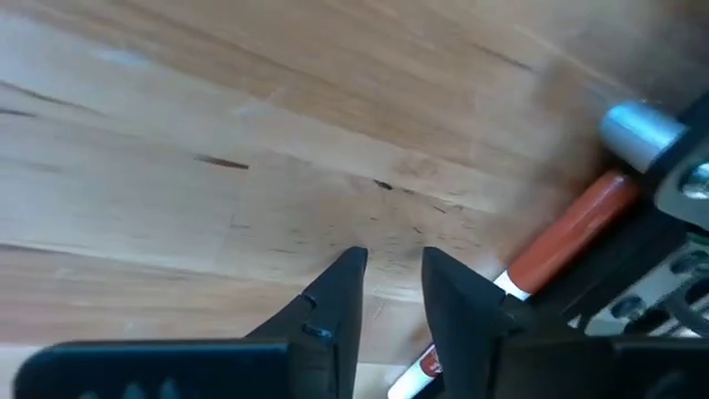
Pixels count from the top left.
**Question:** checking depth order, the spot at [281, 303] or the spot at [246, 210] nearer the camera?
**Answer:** The spot at [246, 210].

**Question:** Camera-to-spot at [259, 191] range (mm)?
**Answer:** 89mm.

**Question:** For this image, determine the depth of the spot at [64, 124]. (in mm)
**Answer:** 71mm.

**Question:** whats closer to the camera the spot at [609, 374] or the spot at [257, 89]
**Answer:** The spot at [609, 374].

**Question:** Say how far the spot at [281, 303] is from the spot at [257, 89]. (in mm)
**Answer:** 72mm.

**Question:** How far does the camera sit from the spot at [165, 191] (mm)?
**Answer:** 84mm.

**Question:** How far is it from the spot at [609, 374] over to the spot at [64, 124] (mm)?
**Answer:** 97mm.

